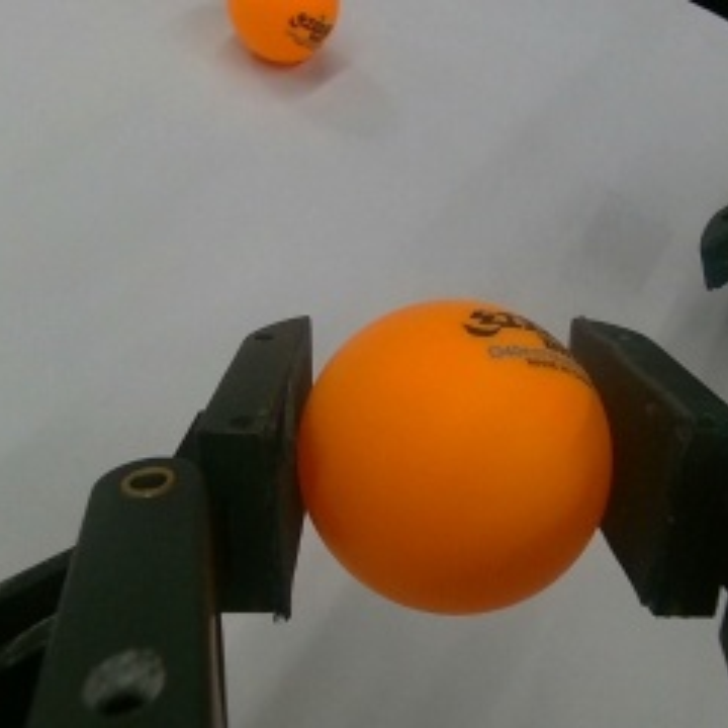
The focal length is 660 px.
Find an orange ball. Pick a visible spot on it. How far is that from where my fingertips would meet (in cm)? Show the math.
Where the fingertips would meet: at (431, 375), depth ≈ 11.2 cm
Orange ball: at (456, 432), depth ≈ 7.7 cm
Forward = object depth − fingertip depth = 7.7 − 11.2 = -3.5 cm
Right of the fingertips ≈ 0.0 cm
Down from the fingertips ≈ 0.6 cm
Straight-line distance = √(forward² + right² + down²) = √((-3.5)² + 0.0² + 0.6²) = 3.6 cm
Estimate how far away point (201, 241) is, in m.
0.196
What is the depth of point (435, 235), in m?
0.218
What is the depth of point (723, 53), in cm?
32.2
